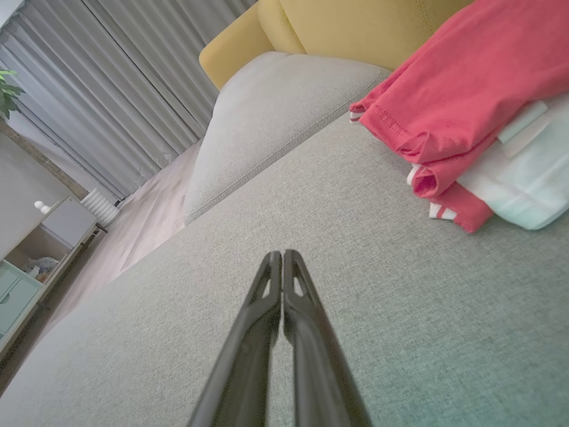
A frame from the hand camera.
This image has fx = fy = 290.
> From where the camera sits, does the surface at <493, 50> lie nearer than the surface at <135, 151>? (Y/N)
Y.
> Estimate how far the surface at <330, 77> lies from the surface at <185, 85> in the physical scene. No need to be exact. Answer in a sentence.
Going straight from the surface at <185, 85> to the surface at <330, 77> covers 325 centimetres.
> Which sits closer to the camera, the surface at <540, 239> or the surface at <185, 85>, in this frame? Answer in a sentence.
Of the surface at <540, 239> and the surface at <185, 85>, the camera is closer to the surface at <540, 239>.
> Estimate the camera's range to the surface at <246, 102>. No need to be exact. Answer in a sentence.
Looking through the camera, the surface at <246, 102> is about 100 centimetres away.
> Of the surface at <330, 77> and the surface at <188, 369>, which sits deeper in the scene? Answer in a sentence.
Depth comparison of the surface at <330, 77> and the surface at <188, 369>: the farther is the surface at <330, 77>.
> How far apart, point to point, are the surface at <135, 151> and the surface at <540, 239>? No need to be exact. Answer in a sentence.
As the crow flies, the surface at <135, 151> to the surface at <540, 239> is 414 centimetres.
